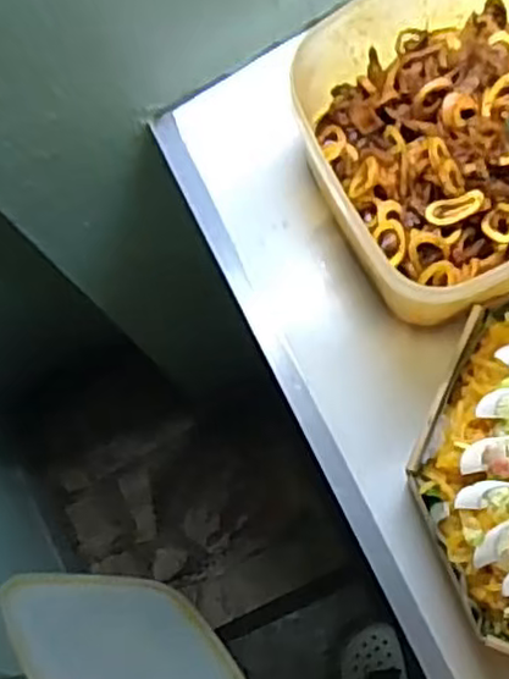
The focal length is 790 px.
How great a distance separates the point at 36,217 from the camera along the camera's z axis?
0.727 m

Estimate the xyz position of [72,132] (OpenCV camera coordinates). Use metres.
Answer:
(-0.137, -0.148, 0.663)

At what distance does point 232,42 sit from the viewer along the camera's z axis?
0.667 m

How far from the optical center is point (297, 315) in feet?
2.094

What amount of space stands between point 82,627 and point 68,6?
1.626 feet

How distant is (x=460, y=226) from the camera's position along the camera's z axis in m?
0.598

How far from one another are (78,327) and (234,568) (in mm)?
476

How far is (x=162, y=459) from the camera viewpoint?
52.94 inches

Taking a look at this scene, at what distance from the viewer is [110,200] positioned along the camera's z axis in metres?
0.752

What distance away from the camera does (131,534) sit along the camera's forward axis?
134.7 cm

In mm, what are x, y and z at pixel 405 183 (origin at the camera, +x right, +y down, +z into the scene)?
(112, -107, 614)

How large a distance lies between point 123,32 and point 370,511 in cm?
37.7

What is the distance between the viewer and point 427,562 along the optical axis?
571mm

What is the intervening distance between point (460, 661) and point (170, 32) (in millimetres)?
502

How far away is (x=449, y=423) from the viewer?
560 mm

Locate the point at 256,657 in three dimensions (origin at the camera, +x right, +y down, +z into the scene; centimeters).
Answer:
(0.2, 53.1, 124.3)

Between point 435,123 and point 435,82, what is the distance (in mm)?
27
